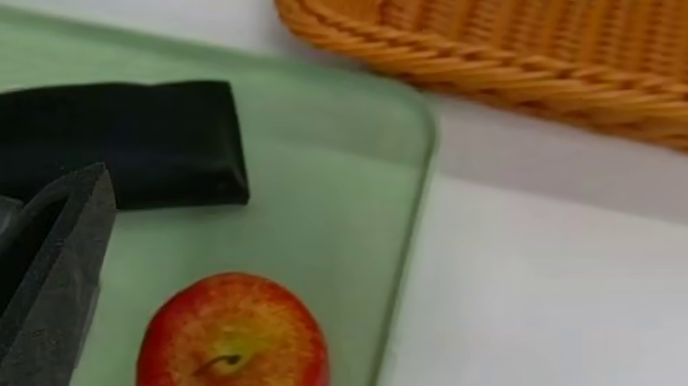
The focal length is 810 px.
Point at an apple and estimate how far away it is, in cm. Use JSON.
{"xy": [234, 372], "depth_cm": 30.6}
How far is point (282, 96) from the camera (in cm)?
42.9
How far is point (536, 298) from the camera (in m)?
0.386
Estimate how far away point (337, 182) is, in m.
0.409
